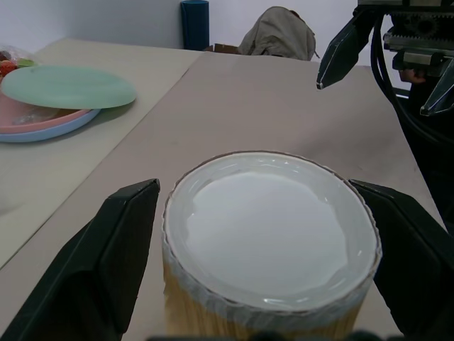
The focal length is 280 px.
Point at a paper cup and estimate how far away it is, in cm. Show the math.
Location: (272, 248)
Edge pixels: (162, 246), (380, 244)
Apparent span = sqrt((380 - 162)^2 + (246 - 244)^2) = 218 px
Real span: about 5.2 cm
Distance = focal length * real span / apparent span = 280 * 5.2 / 218 = 6.7 cm
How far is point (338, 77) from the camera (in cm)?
19.1
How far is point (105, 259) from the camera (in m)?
0.059
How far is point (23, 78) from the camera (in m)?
0.426
